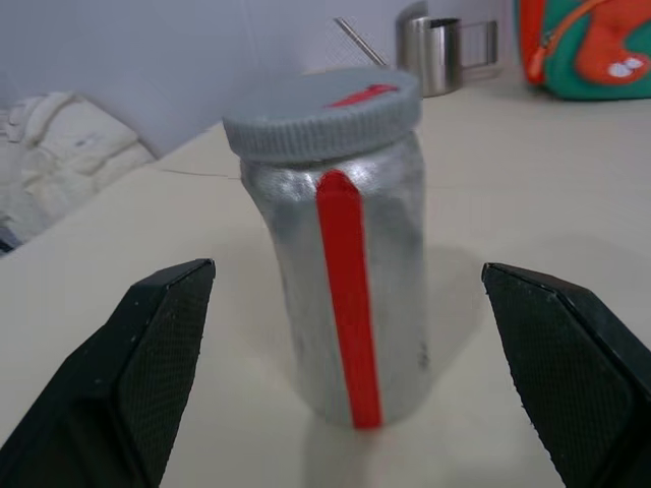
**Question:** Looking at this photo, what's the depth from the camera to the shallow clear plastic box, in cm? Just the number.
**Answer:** not in the image

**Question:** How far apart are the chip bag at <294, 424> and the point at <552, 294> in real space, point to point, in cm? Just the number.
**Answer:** not found

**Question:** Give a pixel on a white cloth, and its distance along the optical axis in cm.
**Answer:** <61, 168>, 88.8 centimeters

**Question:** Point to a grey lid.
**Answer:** <323, 111>

